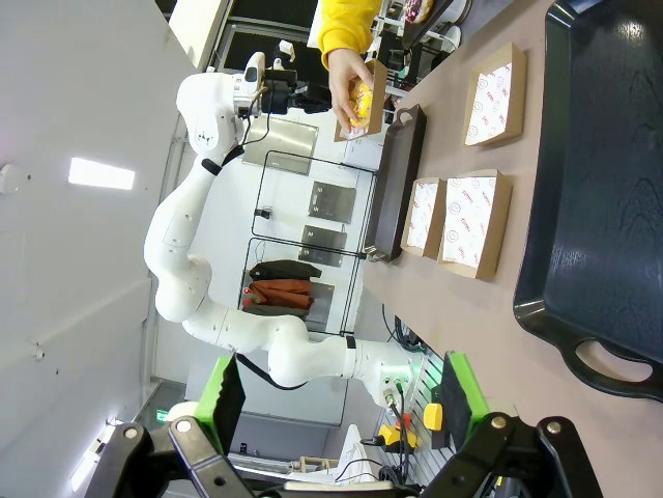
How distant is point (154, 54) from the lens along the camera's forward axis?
109.73 inches

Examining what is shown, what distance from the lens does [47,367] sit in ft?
6.73

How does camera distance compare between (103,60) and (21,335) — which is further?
(103,60)

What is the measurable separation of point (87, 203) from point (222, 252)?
6.732ft

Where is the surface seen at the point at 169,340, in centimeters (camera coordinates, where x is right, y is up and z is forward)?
(-209.1, -105.7, 444.3)

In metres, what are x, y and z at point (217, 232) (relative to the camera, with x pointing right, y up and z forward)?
(-1.373, 0.301, 4.330)

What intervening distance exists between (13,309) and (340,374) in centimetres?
203.4

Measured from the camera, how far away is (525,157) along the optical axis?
0.42 meters

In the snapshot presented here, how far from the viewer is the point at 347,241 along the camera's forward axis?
4.47 meters

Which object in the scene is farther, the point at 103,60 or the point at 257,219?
the point at 257,219

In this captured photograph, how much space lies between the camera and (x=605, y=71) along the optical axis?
27.4 centimetres

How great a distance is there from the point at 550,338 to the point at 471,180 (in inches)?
11.29

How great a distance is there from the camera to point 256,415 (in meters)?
4.34

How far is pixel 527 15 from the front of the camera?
0.42m

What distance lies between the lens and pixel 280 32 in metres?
4.35

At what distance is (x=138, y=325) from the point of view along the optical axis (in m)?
3.81

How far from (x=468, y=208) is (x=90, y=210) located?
2.83 metres

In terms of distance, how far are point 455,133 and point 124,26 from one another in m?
2.77

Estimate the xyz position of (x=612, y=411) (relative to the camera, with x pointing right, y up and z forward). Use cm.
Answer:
(22.9, -12.5, 22.8)

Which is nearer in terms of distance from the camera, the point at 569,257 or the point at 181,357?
the point at 569,257

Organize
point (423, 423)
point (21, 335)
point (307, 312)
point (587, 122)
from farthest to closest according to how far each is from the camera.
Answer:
point (307, 312), point (21, 335), point (423, 423), point (587, 122)

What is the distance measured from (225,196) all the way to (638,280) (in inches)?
174.21

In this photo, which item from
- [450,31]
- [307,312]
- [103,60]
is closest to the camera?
[103,60]
